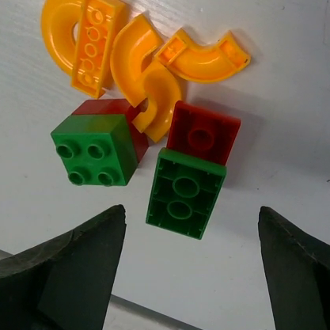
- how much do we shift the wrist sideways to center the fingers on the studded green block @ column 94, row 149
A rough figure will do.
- 5 centimeters to the left
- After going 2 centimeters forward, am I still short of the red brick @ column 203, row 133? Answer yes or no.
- yes
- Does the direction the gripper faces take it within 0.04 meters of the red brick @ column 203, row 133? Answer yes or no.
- yes
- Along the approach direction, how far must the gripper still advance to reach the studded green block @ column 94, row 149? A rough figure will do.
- around 2 centimeters
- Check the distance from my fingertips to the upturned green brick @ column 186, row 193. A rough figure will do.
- around 1 centimeter
